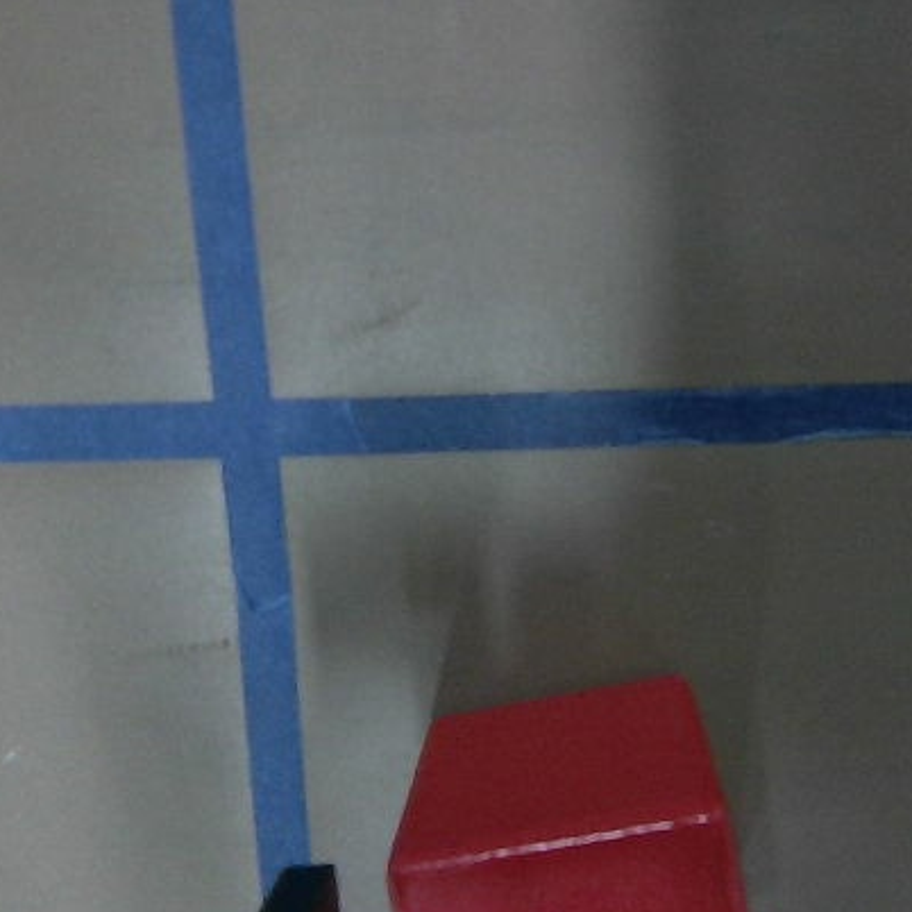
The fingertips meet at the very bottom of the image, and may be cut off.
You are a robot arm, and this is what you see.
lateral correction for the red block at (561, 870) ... left
